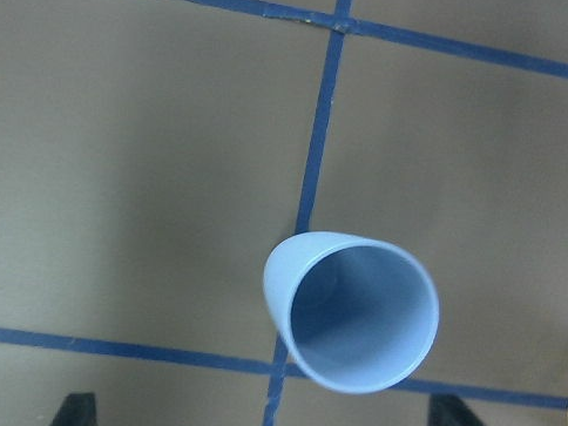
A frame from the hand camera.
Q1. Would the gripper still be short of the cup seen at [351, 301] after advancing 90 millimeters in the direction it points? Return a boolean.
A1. True

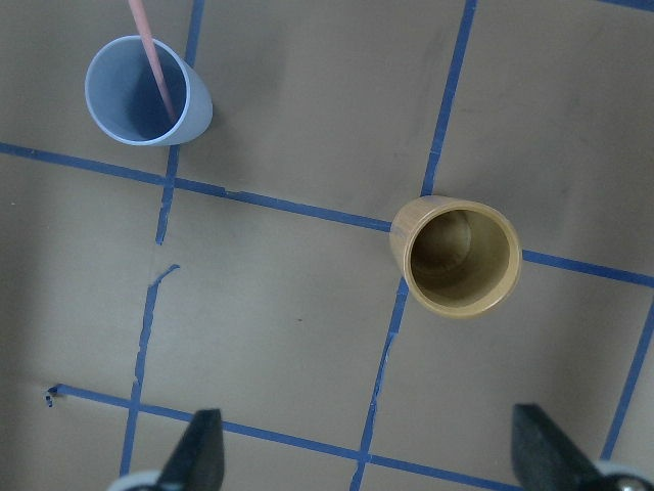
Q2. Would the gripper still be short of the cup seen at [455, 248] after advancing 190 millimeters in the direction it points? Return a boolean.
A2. True

